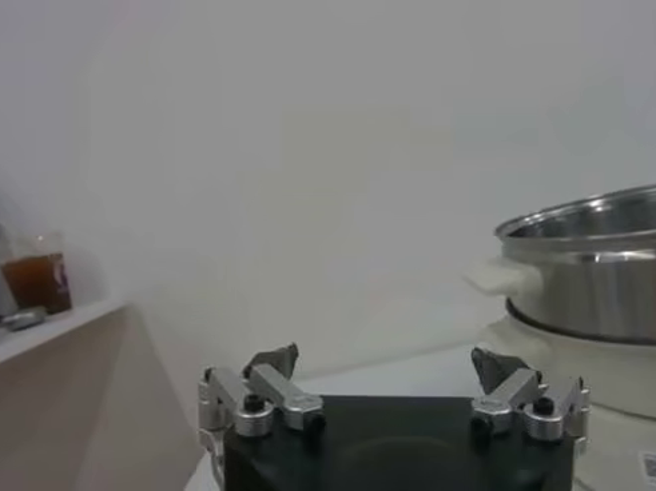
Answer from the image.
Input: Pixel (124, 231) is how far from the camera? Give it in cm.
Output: Somewhere near 75.9cm.
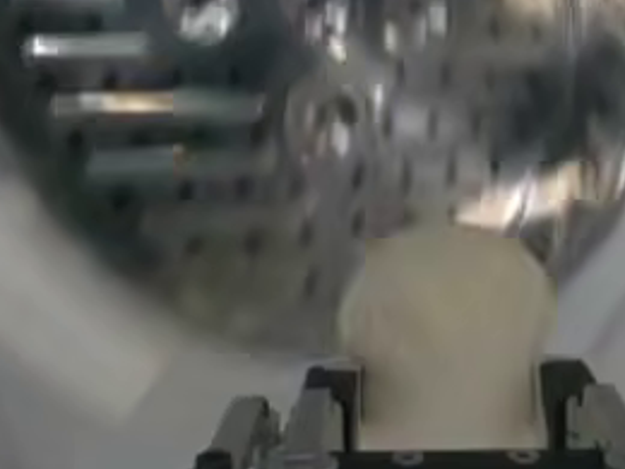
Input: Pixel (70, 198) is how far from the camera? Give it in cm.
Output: Somewhere near 31.5cm.
